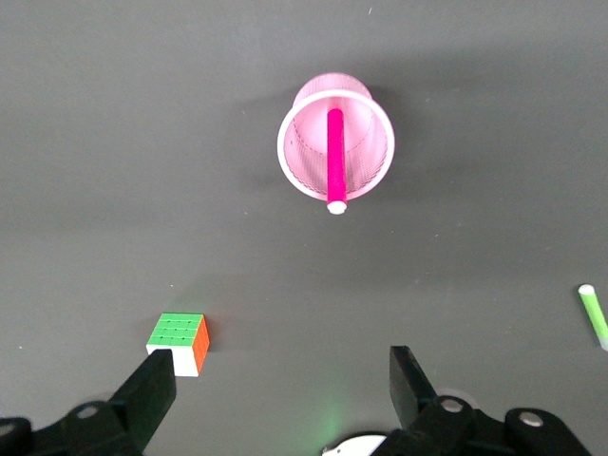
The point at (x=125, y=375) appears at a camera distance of sixty centimetres.
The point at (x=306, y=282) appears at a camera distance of forty-eight centimetres.
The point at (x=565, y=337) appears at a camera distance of fifty-two centimetres.
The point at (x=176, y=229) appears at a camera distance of forty-four centimetres.
